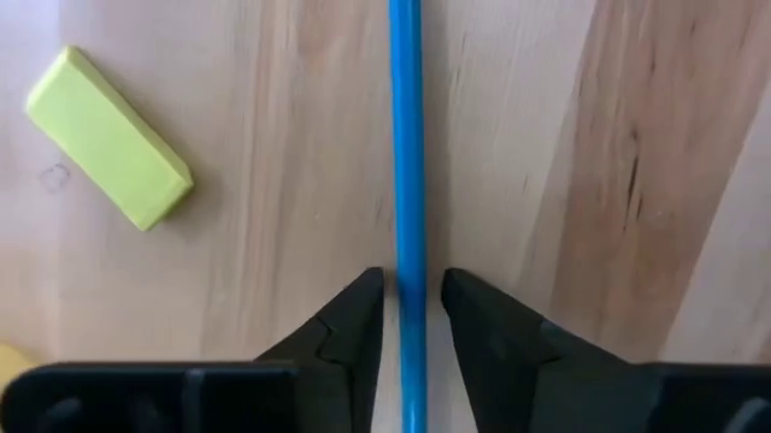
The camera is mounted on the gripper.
Question: If this photo were flipped top to bottom, would the yellow eraser at (110, 138) appear to the left or right of the blue pencil at (408, 144)?
Answer: left

Question: Is the yellow eraser at (110, 138) closer to the left or right edge of the photo?
Answer: left

